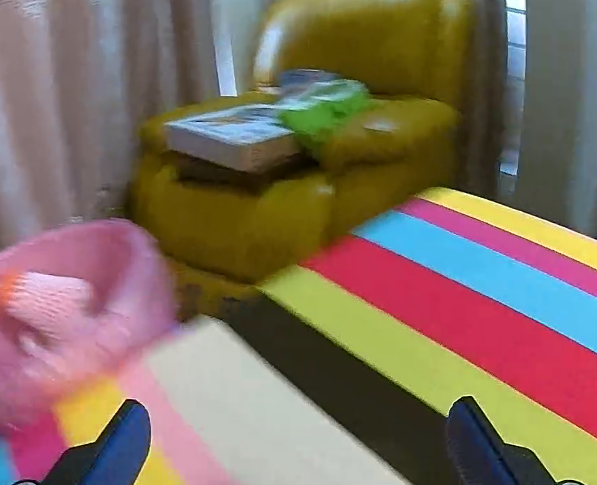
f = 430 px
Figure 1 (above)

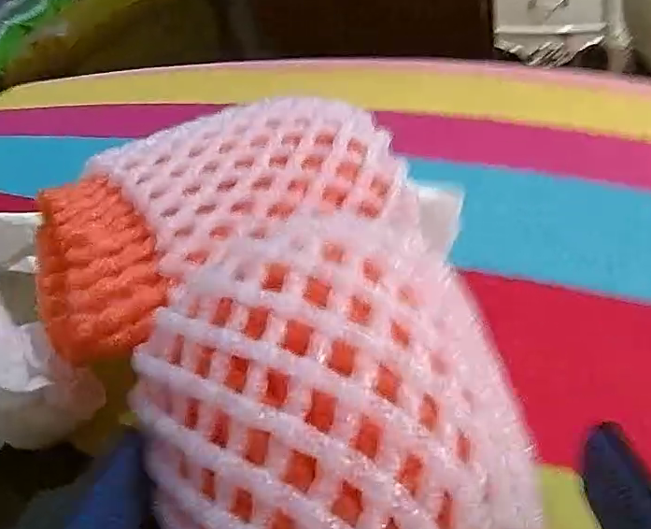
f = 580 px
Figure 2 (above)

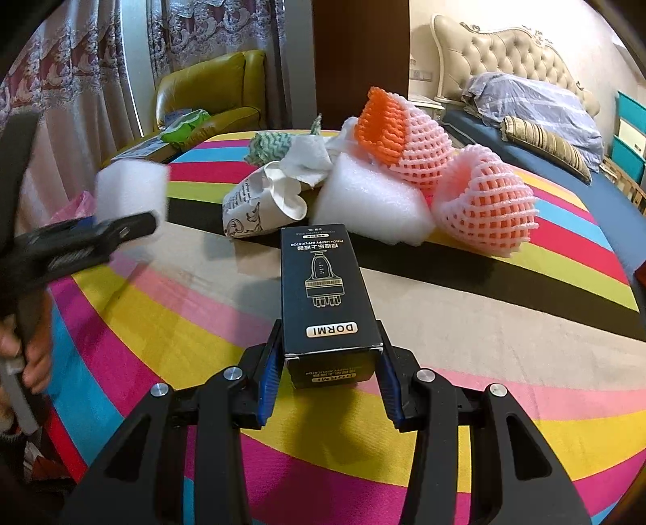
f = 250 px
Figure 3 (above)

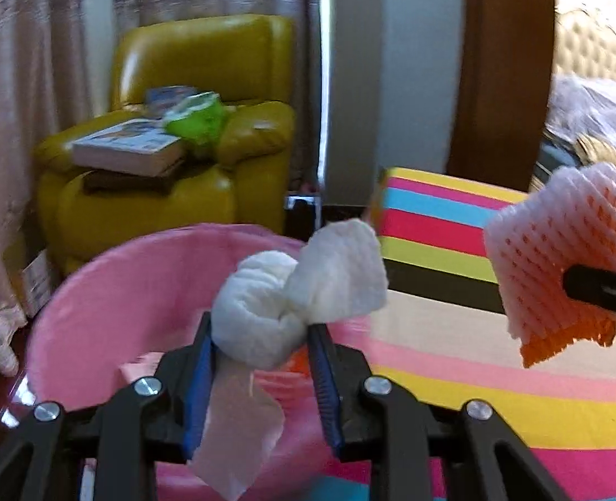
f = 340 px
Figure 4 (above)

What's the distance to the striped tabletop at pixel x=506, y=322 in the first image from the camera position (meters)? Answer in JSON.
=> {"value_m": 0.267}
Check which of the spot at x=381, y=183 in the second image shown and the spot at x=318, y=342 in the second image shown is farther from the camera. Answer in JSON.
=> {"value": "spot at x=381, y=183 in the second image shown"}
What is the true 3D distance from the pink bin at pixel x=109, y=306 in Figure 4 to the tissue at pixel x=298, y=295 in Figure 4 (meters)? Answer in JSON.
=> {"value_m": 0.253}
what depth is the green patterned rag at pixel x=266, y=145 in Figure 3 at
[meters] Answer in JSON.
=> {"value_m": 0.197}
